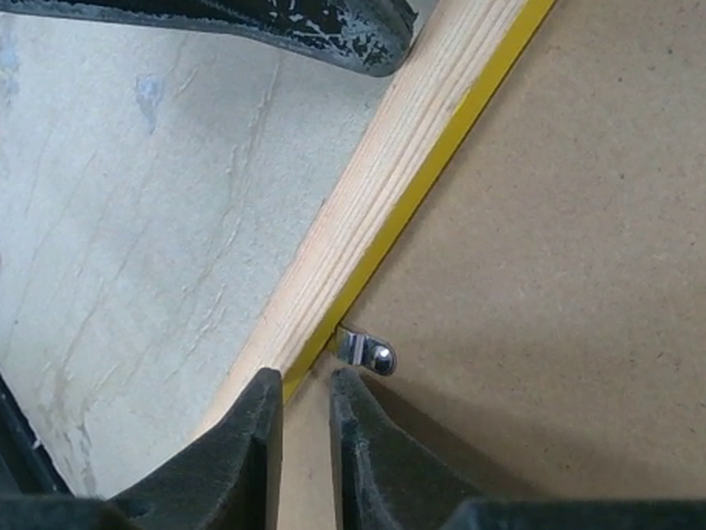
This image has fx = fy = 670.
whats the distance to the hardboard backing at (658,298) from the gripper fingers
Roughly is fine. 0.07 metres
